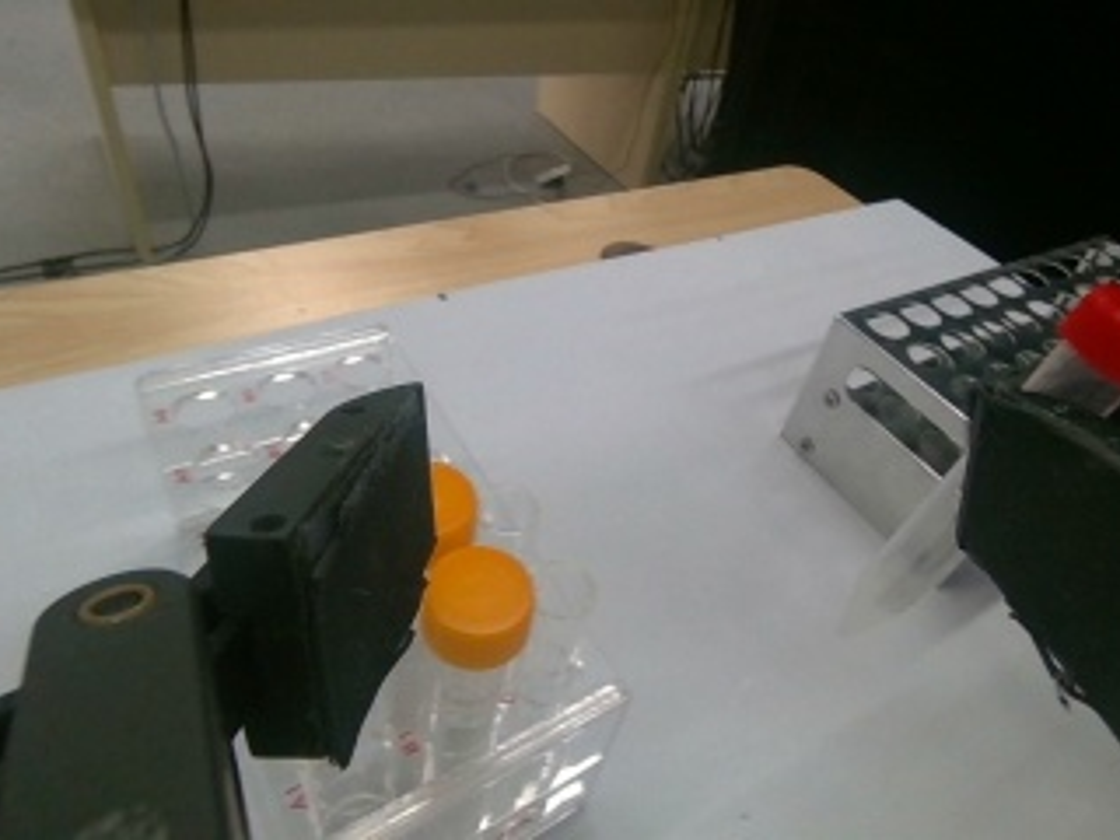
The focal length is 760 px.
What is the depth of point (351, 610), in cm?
7.4
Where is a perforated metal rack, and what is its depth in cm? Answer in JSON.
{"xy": [911, 351], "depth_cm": 31.5}
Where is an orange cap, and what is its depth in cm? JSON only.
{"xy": [481, 593], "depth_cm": 13.8}
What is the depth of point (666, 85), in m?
1.78
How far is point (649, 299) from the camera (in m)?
0.44
